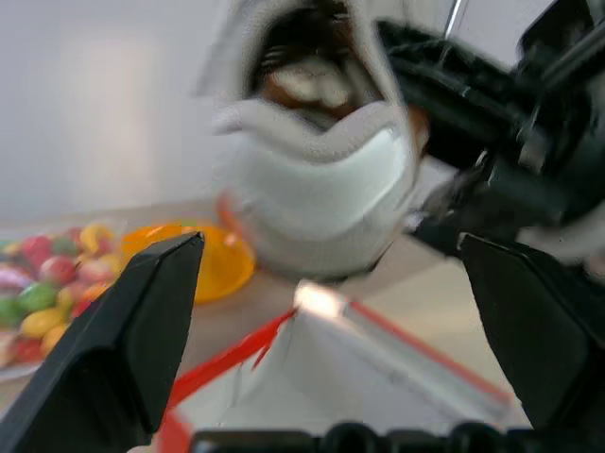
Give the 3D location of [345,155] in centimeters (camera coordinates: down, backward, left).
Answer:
(-1.7, -8.5, -1.0)

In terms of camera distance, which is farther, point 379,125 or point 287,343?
point 287,343

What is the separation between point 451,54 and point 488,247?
0.06m

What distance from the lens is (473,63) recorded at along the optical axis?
0.350ft

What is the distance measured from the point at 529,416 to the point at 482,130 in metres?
0.08

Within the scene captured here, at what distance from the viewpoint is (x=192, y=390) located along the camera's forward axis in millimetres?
265

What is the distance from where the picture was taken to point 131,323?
0.06 metres

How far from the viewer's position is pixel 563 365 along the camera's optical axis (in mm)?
63

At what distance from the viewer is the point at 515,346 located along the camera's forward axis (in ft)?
0.25

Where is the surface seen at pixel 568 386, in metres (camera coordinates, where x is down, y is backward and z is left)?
(0.027, -0.062, -0.045)

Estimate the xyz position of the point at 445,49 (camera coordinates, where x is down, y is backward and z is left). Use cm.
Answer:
(-5.1, -10.4, -4.1)

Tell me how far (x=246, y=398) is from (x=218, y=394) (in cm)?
3.5

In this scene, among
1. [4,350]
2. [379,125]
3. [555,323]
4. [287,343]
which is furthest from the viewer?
[287,343]

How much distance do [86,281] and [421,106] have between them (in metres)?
0.32

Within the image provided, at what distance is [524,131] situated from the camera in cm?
11.0

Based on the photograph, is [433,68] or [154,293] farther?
[433,68]

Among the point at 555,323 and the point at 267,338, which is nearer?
the point at 555,323

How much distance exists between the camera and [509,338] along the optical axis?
79 mm

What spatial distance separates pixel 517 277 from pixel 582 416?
2.7 cm

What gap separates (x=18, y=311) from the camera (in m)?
0.29

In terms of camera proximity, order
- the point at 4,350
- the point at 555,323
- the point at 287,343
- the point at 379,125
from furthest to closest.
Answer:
the point at 287,343 > the point at 4,350 > the point at 379,125 > the point at 555,323

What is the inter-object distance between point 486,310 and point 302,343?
0.889 feet

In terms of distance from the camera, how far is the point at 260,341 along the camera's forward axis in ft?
1.02
